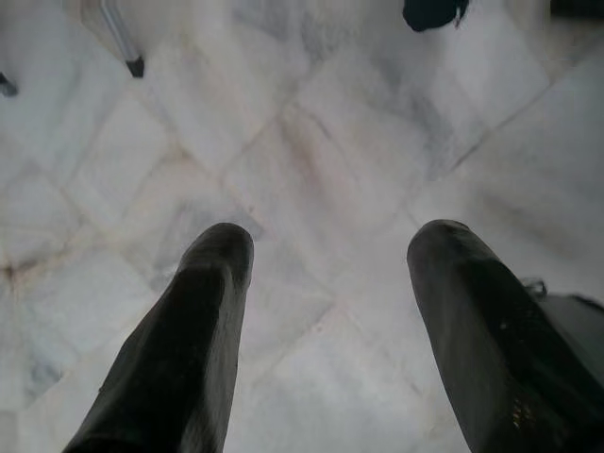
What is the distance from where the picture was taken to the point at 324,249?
25.78 inches

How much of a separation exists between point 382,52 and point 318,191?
250 mm

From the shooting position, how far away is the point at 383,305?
63.9 cm

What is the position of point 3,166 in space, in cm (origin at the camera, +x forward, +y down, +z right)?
(83.5, -13.9, -67.4)

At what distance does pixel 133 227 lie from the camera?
2.425 feet

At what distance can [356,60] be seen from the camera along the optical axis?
0.63m

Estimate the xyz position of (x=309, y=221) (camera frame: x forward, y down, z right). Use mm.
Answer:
(658, -12, 7)

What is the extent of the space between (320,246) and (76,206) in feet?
1.72

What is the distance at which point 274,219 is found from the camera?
670mm

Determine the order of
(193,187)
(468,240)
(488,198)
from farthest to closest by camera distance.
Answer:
(193,187)
(488,198)
(468,240)

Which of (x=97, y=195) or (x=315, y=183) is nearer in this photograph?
(x=315, y=183)

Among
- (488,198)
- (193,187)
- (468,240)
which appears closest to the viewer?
(468,240)

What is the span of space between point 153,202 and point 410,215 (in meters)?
0.47

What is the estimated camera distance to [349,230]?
2.116 ft

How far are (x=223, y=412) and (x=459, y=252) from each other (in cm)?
5.8

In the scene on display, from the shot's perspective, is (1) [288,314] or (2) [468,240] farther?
(1) [288,314]

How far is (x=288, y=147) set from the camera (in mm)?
659

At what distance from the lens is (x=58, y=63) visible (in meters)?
0.80

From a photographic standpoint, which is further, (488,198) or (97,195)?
(97,195)

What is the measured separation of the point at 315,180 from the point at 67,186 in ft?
1.76

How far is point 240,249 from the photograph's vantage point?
0.292 feet

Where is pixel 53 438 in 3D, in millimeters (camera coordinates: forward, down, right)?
(819, 457, -550)

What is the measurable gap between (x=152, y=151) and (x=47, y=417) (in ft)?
2.07
